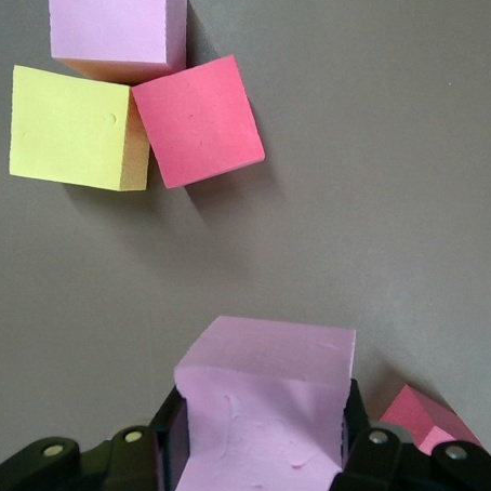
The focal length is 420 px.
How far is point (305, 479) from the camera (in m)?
0.137
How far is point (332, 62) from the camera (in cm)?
29.6
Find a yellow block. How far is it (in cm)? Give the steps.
Pixel: (77, 128)
Endpoints: (71, 182), (87, 79)
Apparent size = sqrt((87 - 71)^2 + (182 - 79)^2) = 104 px
Real size ≈ 5.8 cm
Distance = focal length * real size / apparent size = 420 * 5.8 / 104 = 23.4 cm
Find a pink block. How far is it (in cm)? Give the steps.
Pixel: (197, 116)
Endpoints: (182, 72), (216, 174)
Apparent size = sqrt((216 - 182)^2 + (174 - 72)^2) = 108 px
Real size ≈ 5.9 cm
Distance = focal length * real size / apparent size = 420 * 5.9 / 108 = 22.9 cm
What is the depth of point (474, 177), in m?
0.321
